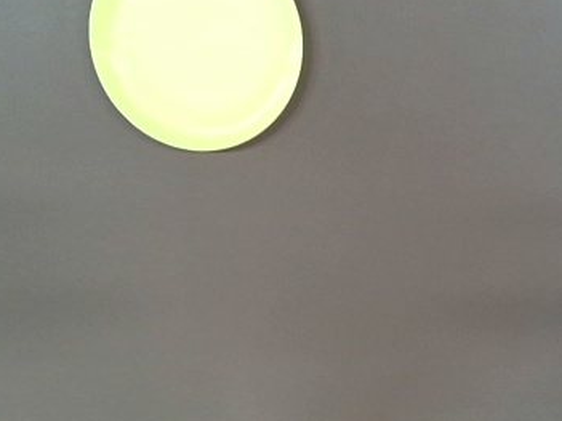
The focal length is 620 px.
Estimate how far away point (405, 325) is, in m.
0.646
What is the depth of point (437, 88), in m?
0.568
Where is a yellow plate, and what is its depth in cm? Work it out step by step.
Location: (192, 21)
Edges: (90, 38), (301, 38)
Size in the image = 301 - 90 = 211 px
True size ≈ 18.7 cm
Distance from the camera = focal length · true size / size in the image = 620 · 18.7 / 211 = 54.9 cm
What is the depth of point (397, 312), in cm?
64.1
